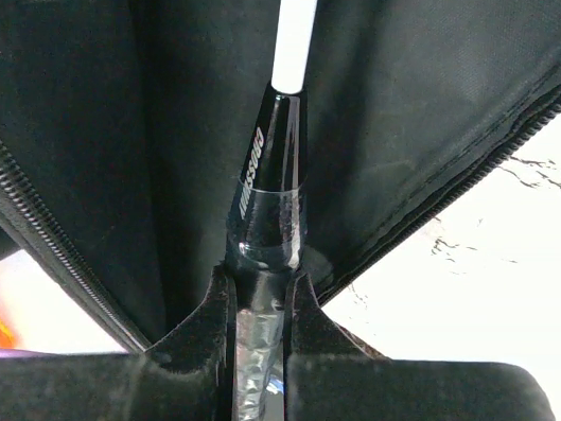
1. Which is closer to the camera if you compare point (260, 234) and point (194, 29)?
point (260, 234)
2. Is point (525, 151) nearer than 6 cm to the camera or not? Return a boolean.
false
3. Would point (527, 335) be more than 6 cm from the camera in this shot? Return a boolean.
true
4. Could you figure out which of point (303, 70) and point (137, 256) is farther away?
point (137, 256)
5. Give the 3D distance separating point (137, 256) and point (525, 151). Answer in cm.
about 14.8 cm
6. Tell me the distance between the camera and point (275, 312). Answer in cm.
about 10.1 cm
